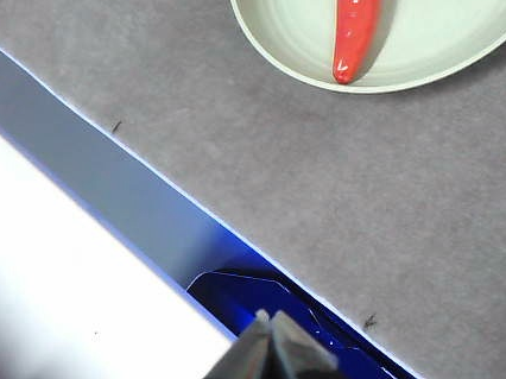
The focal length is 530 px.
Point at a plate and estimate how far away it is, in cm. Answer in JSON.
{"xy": [441, 4], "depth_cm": 32.3}
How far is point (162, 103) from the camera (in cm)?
36.9
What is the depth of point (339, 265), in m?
0.312
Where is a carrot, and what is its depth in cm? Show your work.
Position in the image: (360, 4)
Edges: (336, 11), (377, 15)
Span in pixels = √((377 − 336)² + (15 − 11)²) = 41 px
Real span ≈ 2.5 cm
Distance from the camera = focal length × real span / span in pixels = 530 × 2.5 / 41 = 32.3 cm
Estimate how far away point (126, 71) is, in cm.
38.3
